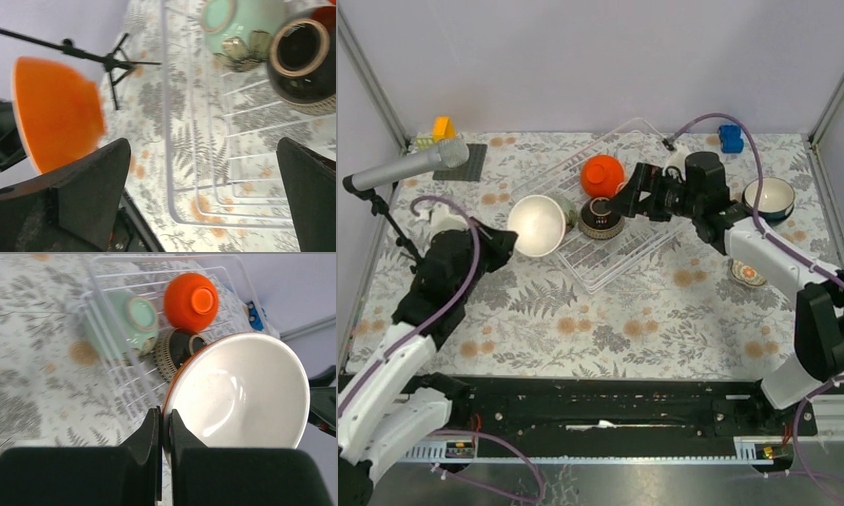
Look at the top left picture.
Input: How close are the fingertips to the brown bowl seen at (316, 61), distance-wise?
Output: About 5.4 inches straight-line.
